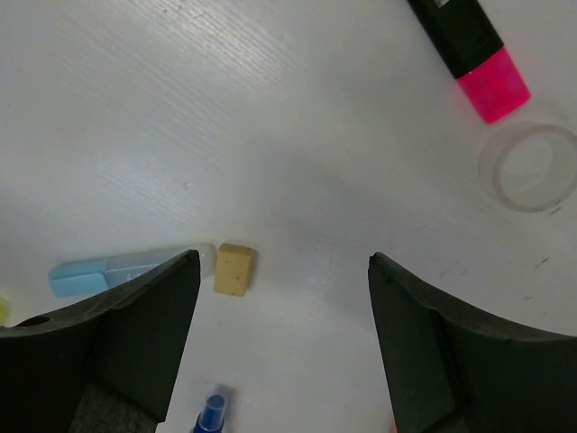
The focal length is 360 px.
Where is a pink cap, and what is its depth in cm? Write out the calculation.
Position in the image: (496, 87)
Edges: (481, 65), (512, 111)
Size in pixels = sqrt((512 - 481)**2 + (111 - 65)**2) = 55 px
True size ~ 3.1 cm
Distance = focal length * true size / size in pixels = 360 * 3.1 / 55 = 20.3 cm
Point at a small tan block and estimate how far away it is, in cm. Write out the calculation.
Position in the image: (235, 257)
Edges: (229, 294), (237, 245)
Size in pixels = sqrt((237 - 229)**2 + (294 - 245)**2) = 50 px
True size ~ 3.5 cm
Distance = focal length * true size / size in pixels = 360 * 3.5 / 50 = 25.2 cm
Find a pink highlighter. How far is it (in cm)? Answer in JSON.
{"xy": [462, 32], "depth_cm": 18.0}
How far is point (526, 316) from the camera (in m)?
0.25
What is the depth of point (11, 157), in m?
0.23
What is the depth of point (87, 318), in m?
0.08
